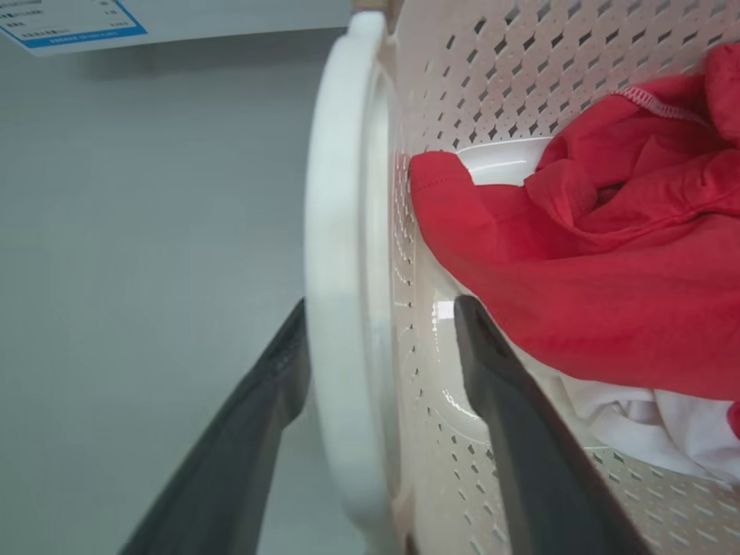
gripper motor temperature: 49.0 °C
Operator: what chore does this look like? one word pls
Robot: Laundry
Operator: Check whether the distance from the camera to the blue-bordered printed label at pixel x=55, y=18 exceeds 50 centimeters. (Y/N)
Robot: N
Operator: Give the depth of the spot at pixel x=257, y=344 relative to the camera.
Robot: I'd say 24.0 centimeters.
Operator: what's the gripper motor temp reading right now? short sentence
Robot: The gripper motor is at 49.0 °C.
Operator: For the log: distance between the blue-bordered printed label at pixel x=55, y=18 and the spot at pixel x=210, y=149?
Robot: They're about 10.1 centimeters apart.
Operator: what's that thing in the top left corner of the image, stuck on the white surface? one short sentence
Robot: It's a printed blue-and-white label.
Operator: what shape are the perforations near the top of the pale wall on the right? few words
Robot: Small diamond shapes
